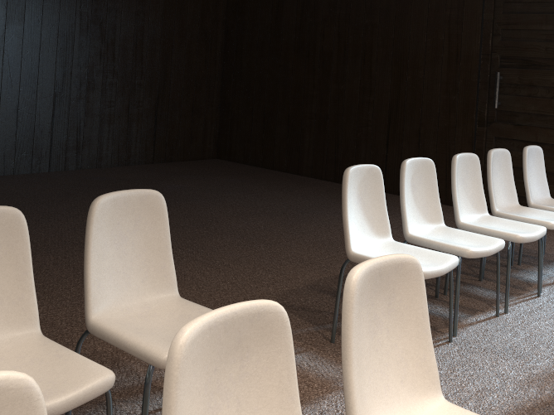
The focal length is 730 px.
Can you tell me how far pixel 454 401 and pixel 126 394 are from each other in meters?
1.42

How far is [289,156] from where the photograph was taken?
944 cm

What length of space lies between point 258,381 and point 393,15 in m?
7.03

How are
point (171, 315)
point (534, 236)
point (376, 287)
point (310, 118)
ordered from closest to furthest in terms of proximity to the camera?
1. point (376, 287)
2. point (171, 315)
3. point (534, 236)
4. point (310, 118)

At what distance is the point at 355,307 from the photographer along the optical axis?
2.03m

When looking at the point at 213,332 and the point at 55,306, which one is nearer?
the point at 213,332

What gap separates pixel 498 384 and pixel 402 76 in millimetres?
5102

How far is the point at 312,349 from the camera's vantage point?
3.88 meters

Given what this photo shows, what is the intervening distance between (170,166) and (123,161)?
24.4 inches

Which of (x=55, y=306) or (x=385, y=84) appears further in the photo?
(x=385, y=84)

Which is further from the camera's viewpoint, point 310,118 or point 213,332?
point 310,118

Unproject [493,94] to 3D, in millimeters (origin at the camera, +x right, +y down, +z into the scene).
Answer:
(2262, -1164, 7540)

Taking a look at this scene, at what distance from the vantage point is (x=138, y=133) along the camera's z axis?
9.20 meters

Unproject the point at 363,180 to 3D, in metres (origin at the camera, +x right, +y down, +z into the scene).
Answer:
(0.48, -0.15, 4.09)

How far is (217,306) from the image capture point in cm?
441

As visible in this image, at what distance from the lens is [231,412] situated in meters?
1.71

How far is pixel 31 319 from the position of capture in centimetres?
256

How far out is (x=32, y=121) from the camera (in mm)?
8063

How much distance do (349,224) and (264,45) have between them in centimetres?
603

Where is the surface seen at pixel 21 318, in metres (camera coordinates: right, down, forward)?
(-0.85, 0.36, 2.54)

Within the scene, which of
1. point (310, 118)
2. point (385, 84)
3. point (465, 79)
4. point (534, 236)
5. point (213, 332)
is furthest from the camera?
point (310, 118)

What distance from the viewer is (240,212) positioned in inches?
274

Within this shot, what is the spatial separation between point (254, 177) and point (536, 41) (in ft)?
12.0
